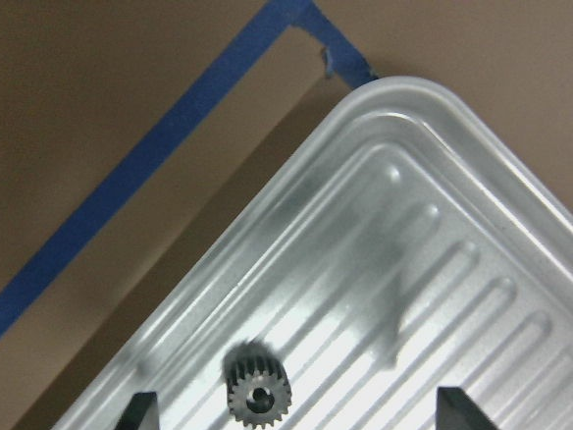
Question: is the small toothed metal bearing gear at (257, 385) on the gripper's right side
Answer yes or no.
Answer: no

